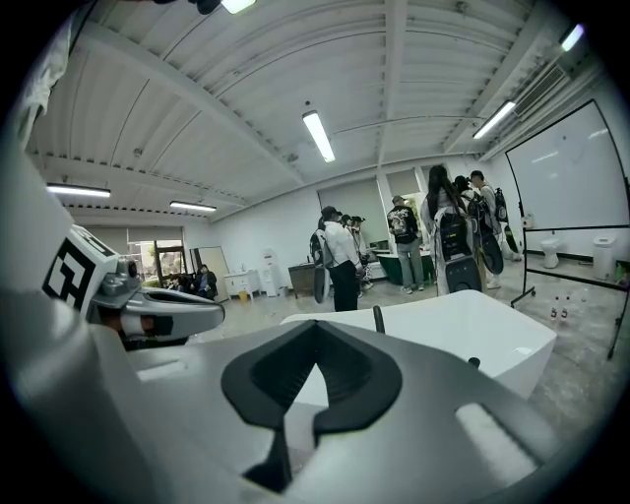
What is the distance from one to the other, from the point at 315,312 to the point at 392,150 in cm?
364.0

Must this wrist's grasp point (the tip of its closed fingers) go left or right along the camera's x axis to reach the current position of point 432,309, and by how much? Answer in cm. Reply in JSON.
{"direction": "right", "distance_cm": 78.0}

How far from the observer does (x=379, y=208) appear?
10.992 ft

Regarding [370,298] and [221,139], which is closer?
[221,139]

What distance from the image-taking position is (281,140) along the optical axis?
202.3 cm

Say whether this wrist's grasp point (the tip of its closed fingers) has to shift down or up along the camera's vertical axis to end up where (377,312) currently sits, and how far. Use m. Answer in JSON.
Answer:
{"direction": "down", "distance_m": 0.136}

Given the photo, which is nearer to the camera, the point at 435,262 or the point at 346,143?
the point at 435,262

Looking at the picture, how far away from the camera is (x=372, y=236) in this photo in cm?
345.9

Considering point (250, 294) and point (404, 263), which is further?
point (250, 294)

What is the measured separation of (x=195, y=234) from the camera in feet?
13.261

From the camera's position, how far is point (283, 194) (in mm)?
3785

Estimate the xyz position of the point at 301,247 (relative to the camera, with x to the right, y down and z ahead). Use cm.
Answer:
(-41.3, -3.9, 372.1)

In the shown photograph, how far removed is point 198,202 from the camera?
125.60 inches

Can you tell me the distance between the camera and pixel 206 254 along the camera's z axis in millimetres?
3983

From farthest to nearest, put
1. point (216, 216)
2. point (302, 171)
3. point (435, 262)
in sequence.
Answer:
1. point (216, 216)
2. point (302, 171)
3. point (435, 262)

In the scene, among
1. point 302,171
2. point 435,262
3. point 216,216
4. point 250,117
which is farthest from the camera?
point 216,216

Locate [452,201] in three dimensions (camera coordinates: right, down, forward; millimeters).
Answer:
(1071, -382, 922)

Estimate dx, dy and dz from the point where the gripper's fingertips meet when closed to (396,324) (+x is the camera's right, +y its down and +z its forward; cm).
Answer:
(48.4, 40.8, 68.9)

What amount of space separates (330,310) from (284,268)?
1.933 m

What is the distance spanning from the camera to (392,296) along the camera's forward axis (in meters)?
2.306

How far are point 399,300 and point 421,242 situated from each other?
2085 millimetres

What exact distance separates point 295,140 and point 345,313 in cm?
254.6

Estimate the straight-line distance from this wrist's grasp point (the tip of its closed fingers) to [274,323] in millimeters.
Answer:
2548

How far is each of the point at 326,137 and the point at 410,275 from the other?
8.127 feet

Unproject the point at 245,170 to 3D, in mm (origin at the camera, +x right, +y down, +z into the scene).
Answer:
(-1433, -1549, 2580)

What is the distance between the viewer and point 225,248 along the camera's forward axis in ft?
14.548

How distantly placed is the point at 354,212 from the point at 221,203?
12.259 ft
